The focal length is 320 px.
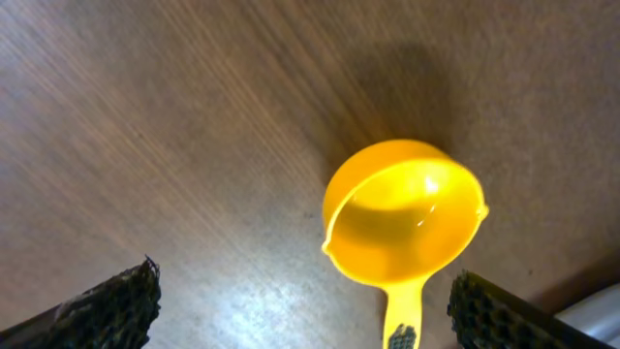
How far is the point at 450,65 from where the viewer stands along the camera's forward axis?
0.454ft

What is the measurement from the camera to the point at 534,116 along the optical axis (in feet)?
0.498

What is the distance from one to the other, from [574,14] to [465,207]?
9.9 centimetres

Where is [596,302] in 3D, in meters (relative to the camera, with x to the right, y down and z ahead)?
(0.170, 0.076, 0.186)

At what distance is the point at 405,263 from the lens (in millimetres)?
146

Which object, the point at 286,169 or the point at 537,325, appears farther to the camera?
the point at 286,169

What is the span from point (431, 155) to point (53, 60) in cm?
14.9

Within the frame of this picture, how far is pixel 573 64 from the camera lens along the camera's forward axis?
14.5cm

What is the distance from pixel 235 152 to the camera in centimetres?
14.1

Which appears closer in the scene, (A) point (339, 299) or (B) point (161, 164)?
(B) point (161, 164)

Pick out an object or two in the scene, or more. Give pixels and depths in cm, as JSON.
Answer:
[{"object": "scoop", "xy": [402, 228], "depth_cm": 15.5}]

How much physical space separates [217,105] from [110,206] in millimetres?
69

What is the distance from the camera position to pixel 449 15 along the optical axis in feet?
0.430

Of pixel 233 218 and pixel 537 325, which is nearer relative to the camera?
pixel 537 325

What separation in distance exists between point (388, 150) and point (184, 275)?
0.391ft

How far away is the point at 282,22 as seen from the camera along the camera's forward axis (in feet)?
0.409

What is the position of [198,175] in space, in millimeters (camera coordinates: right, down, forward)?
(-51, 0, 142)

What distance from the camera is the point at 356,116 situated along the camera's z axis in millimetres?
141
